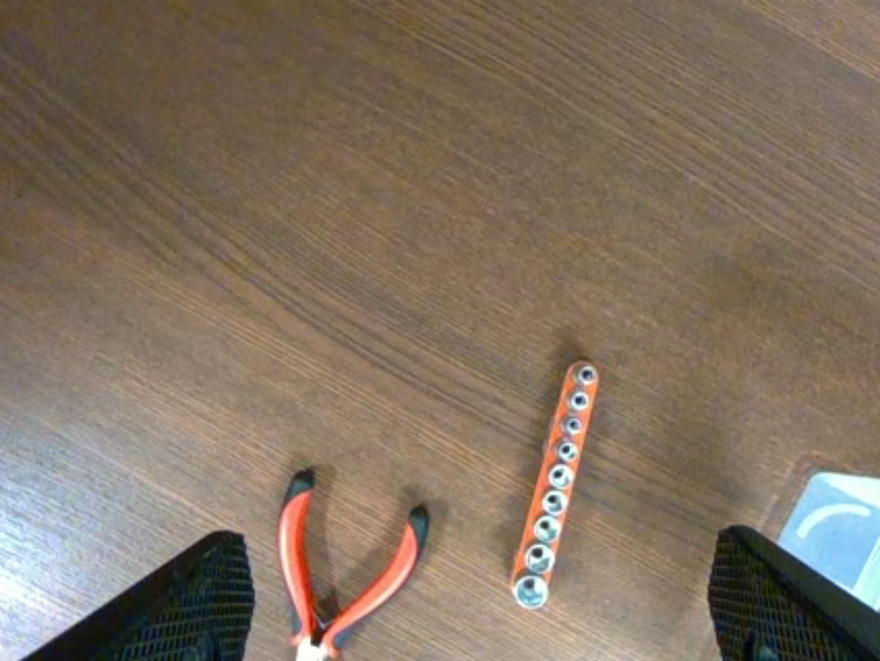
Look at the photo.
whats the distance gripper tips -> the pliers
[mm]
About 269 mm

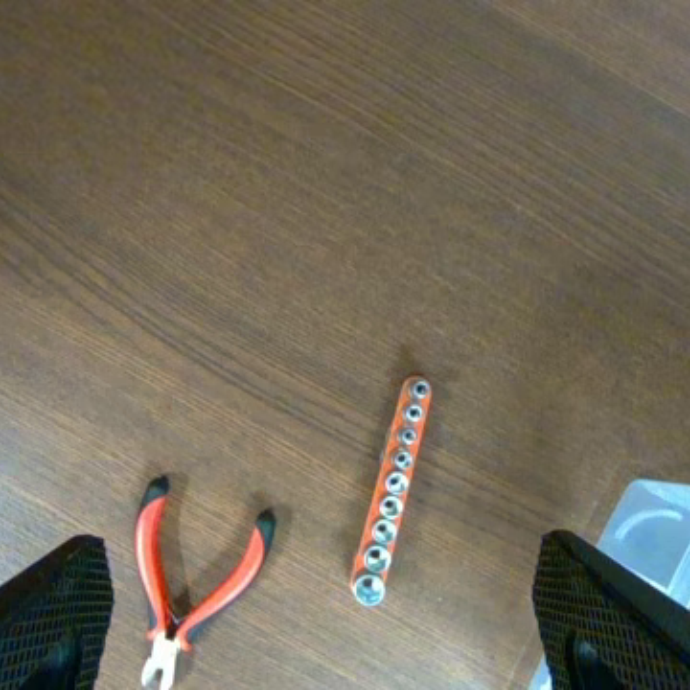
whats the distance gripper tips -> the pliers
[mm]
About 270 mm

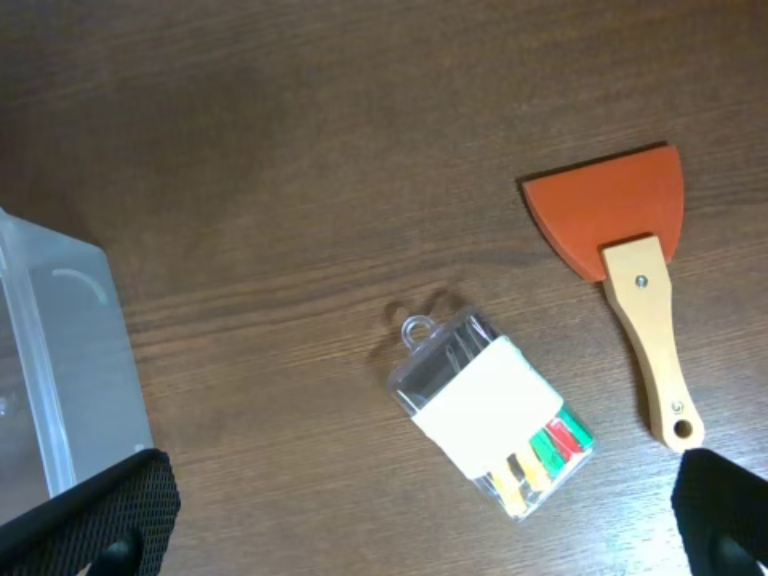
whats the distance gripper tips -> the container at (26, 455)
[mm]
About 339 mm

